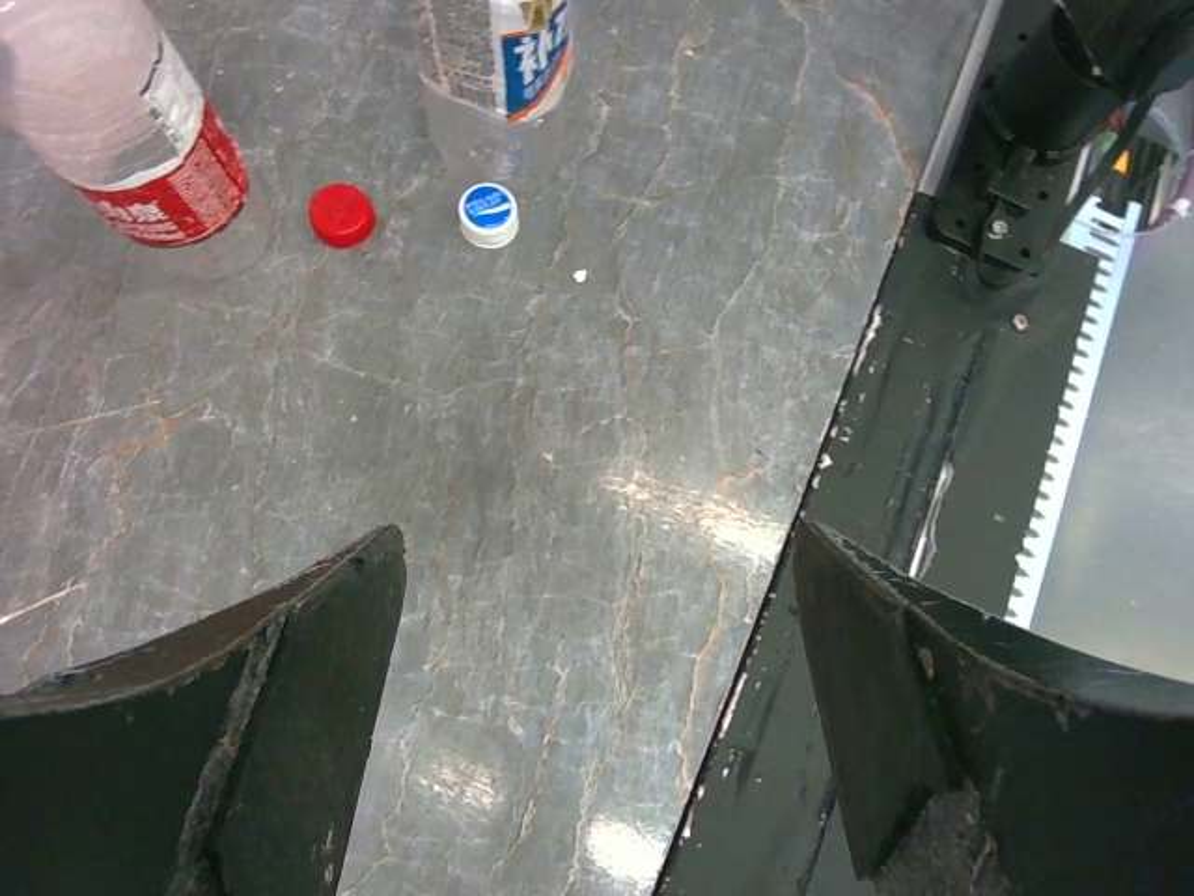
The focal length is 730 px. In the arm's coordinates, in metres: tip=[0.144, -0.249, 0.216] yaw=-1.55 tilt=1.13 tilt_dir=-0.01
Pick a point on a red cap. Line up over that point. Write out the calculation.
Red cap: at (342, 213)
Going straight down, the gripper lands at: (572, 602)
Error right in the picture: about -0.118 m
Error up in the picture: about 0.189 m
Picture right, in the arm's axes = (cos(yaw), sin(yaw)) = (cos(-1.55), sin(-1.55)) = (0.021, -1.000)
Picture up, in the arm's axes = (-sin(yaw), cos(yaw)) = (1.000, 0.021)
Move = error right * picture right + error up * picture up = -0.118 * (0.021, -1.000) + 0.189 * (1.000, 0.021) = (0.187, 0.122) m
New position = tip + move = (0.144, -0.249) + (0.187, 0.122) = (0.331, -0.127) m
Length of the move = sqrt(0.187^2 + 0.122^2) = 0.223 m
Lined up before moving (within 0.02 m)? 0.223 >= 0.02, so no
